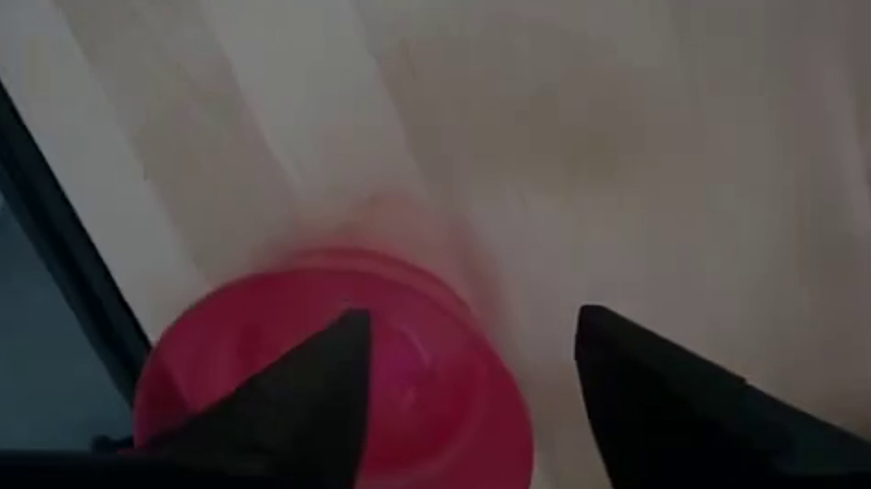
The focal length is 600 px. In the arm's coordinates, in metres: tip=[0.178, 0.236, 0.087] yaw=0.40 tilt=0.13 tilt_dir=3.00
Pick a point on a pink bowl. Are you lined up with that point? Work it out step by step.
Pink bowl: pixel (441, 486)
Going straight down, the gripper lands at: (481, 197)
Offset right in the image ≈ -0.009 m
Offset up in the image ≈ -0.092 m
Image right, in the arm's axes = (cos(yaw), sin(yaw)) = (cos(0.40), sin(0.40)) = (0.921, 0.389)
Image up, in the arm's axes = (-sin(yaw), cos(yaw)) = (-0.389, 0.921)
Move = offset right × image right + offset up × image up = -0.009 × (0.921, 0.389) + (-0.092) × (-0.389, 0.921) = (0.027, -0.088) m
Goal = tip + move = (0.178, 0.236) + (0.027, -0.088) = (0.205, 0.148) m
Length of the move = √(0.027² + (-0.088)²) = 0.092 m
Lined up (within 0.02 m)? 0.092 ≥ 0.02, so no
